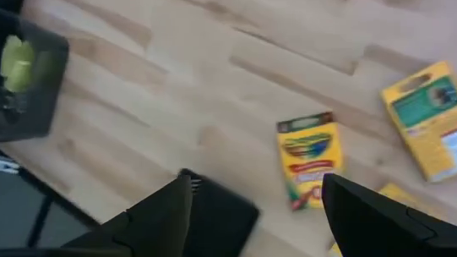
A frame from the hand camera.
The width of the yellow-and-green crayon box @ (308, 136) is 7 cm.
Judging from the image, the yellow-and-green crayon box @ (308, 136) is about 11 cm long.
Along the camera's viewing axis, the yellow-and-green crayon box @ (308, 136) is 34 cm out.
